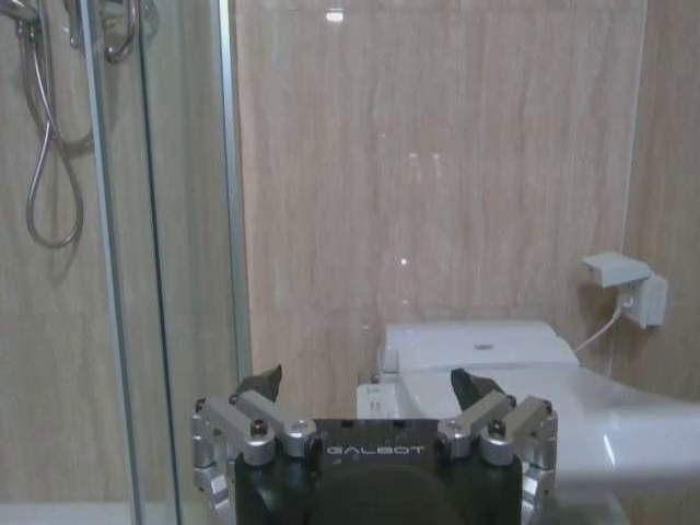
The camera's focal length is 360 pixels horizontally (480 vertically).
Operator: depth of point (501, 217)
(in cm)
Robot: Roughly 100.3 centimeters.
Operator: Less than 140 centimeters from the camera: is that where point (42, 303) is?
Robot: Yes.
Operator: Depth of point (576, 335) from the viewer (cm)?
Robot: Roughly 105.2 centimeters.
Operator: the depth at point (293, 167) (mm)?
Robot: Roughly 981 millimeters.
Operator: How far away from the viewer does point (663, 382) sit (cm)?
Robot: Roughly 89.5 centimeters.
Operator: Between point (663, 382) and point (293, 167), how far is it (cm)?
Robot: Roughly 104.8 centimeters.
